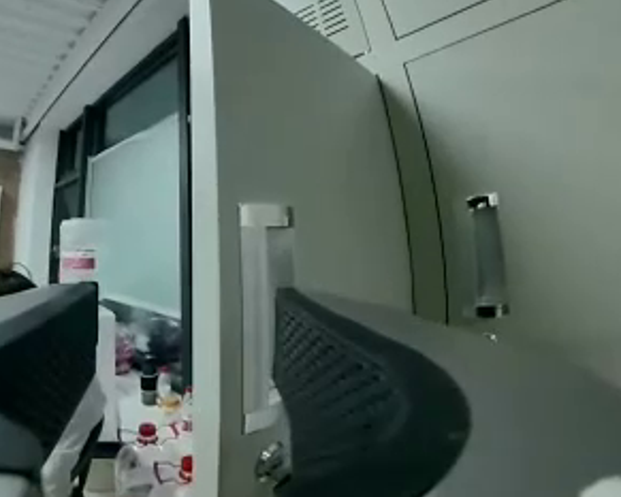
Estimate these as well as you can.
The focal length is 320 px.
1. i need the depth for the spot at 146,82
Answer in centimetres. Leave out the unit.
198.4
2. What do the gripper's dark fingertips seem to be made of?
They seem to be made of black rubber or plastic.
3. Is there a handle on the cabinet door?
Yes, there is a handle on the cabinet door.
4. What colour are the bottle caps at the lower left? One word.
Red
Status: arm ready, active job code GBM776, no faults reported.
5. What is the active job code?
GBM776
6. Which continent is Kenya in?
Kenya is in Africa.
